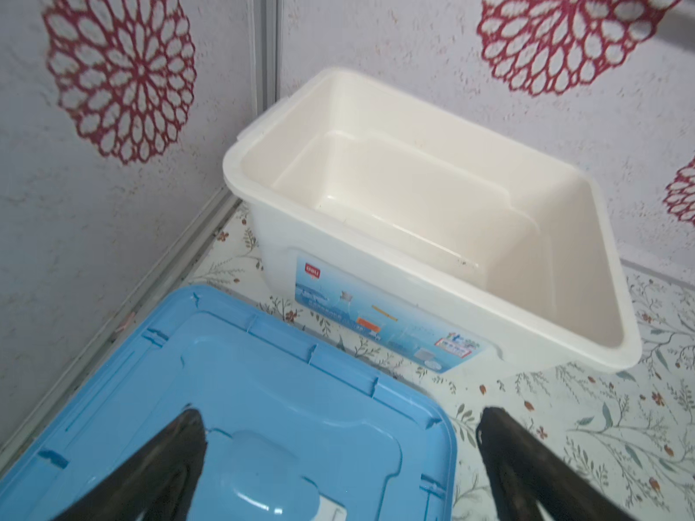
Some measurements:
The empty white box: how wide? Measure in inches. Round it. Leave out the unit.

13

